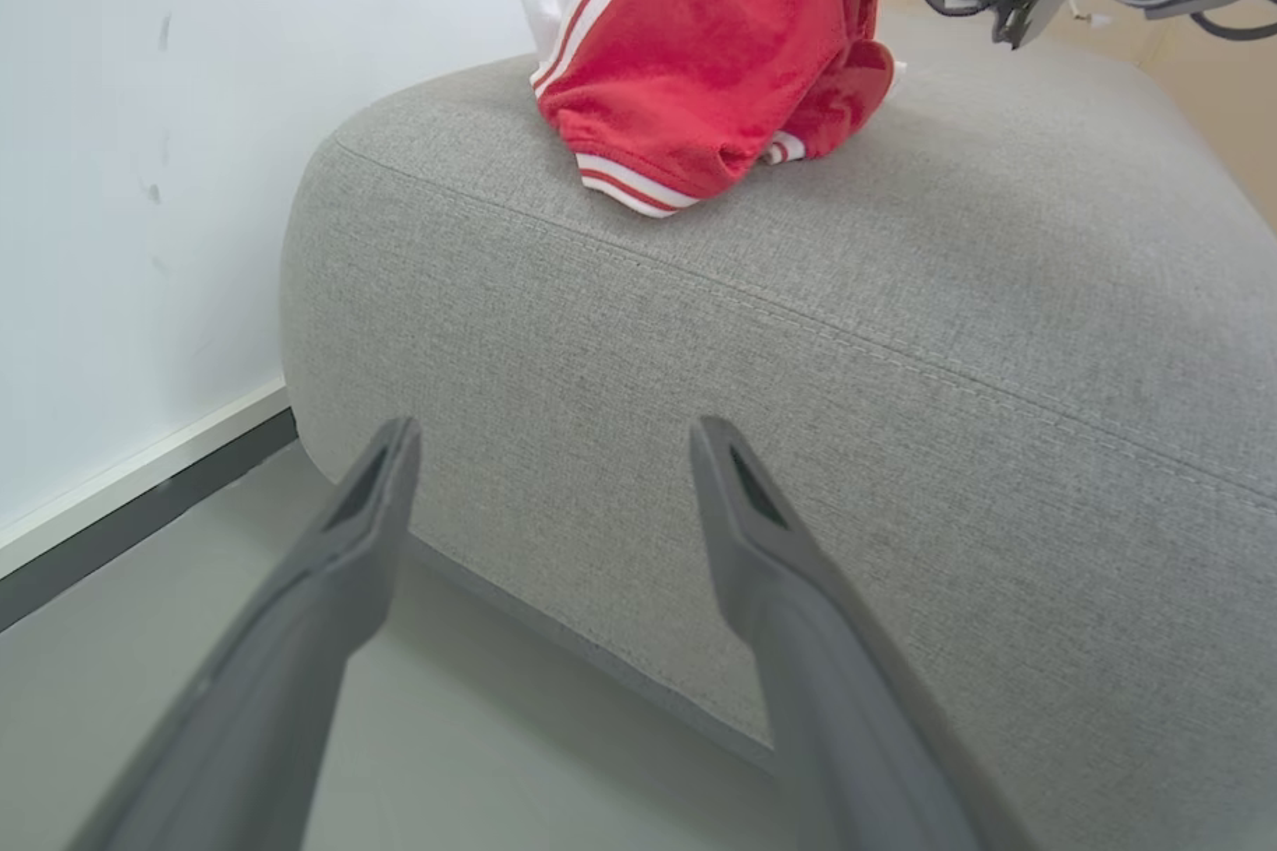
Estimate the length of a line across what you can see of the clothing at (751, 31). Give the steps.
True size ≈ 15.8 cm
Endpoints: (533, 75), (874, 7)
Size in pixels = √((874 - 533)² + (75 - 7)²) = 348 px
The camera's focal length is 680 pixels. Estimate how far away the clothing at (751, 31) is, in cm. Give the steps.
Distance from the camera = focal length · true size / size in pixels = 680 · 15.8 / 348 = 30.9 cm
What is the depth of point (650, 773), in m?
0.432
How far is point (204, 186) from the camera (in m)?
0.457
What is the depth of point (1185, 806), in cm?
24.9
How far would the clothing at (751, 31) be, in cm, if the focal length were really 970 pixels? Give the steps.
Distance from the camera = focal length · true size / size in pixels = 970 · 15.8 / 348 = 44.0 cm
